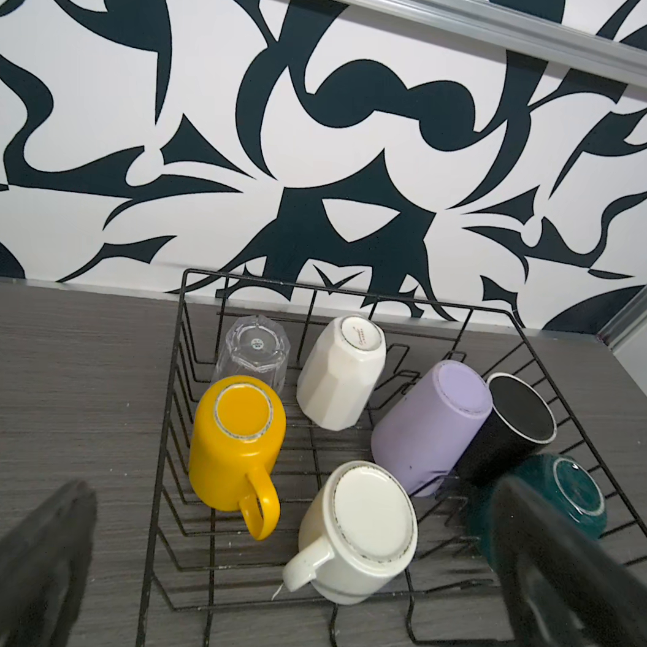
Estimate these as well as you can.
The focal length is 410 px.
Hey, can you tell me whether the gripper is to the left of the white mug at (357,533)?
Answer: yes
Relative to the yellow mug at (238,426), how far left/right, up/down and forward/back is the black dish rack at (214,574), using the camera's directions? (Unit: cm) No need to be exact.
Answer: left by 2 cm, down by 13 cm, forward by 3 cm
Would a 9.1 cm advance of the gripper push its fingertips past the spot where they're even with the white mug at (357,533)?
Answer: no
Which way, up or down in the image, would the white mug at (357,533) have to slide to end up at the yellow mug at (238,426)?
Answer: up
